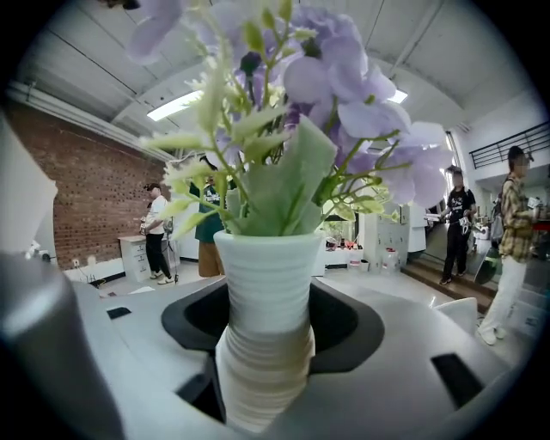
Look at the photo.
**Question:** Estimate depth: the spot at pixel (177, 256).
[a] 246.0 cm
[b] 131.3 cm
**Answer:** a

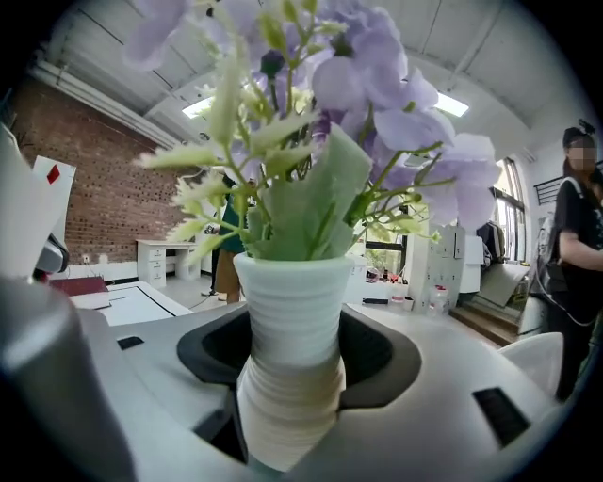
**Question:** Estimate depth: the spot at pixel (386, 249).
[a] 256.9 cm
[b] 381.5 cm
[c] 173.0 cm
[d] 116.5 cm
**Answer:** a

